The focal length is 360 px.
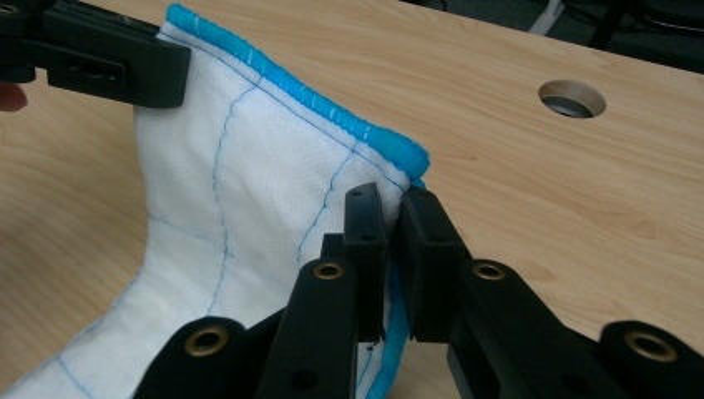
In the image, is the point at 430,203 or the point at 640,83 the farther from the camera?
the point at 640,83

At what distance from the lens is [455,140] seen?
0.26m

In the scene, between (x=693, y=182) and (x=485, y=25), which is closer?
(x=693, y=182)

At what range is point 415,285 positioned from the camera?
0.08 meters

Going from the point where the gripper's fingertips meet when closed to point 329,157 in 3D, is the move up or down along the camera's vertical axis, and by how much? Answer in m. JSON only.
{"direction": "up", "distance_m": 0.018}

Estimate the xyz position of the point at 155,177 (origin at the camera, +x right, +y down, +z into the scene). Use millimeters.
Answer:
(-84, -9, 154)

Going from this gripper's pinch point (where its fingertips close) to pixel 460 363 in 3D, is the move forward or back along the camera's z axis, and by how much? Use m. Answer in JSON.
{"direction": "back", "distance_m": 0.041}

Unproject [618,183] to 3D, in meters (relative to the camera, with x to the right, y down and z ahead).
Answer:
(0.173, -0.010, 0.232)

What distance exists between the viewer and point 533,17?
153.8cm

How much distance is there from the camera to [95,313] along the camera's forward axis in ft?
0.62

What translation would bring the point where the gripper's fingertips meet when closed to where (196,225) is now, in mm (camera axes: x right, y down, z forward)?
(-78, 5, 48)

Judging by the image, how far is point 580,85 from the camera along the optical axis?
29.9cm

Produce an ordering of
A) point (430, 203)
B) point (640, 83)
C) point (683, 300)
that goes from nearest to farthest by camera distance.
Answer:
1. point (430, 203)
2. point (683, 300)
3. point (640, 83)

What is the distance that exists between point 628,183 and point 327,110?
22.8cm

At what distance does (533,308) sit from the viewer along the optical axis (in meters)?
0.06

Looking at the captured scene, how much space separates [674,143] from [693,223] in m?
0.07

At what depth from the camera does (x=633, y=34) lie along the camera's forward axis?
1.41 meters

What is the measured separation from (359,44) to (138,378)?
0.31 m

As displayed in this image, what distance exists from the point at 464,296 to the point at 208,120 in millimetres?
95

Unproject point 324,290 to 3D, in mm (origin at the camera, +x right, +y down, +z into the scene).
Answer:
(-5, 16, 64)

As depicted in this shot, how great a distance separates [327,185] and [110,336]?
0.16 metres

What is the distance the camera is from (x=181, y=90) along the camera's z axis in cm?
11.6

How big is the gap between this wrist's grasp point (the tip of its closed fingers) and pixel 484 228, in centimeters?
12.4

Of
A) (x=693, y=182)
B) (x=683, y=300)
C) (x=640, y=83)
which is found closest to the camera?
(x=683, y=300)

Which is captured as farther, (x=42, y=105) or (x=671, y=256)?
(x=42, y=105)

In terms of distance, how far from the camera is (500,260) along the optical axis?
20.1cm

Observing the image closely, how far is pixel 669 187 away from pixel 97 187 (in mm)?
376
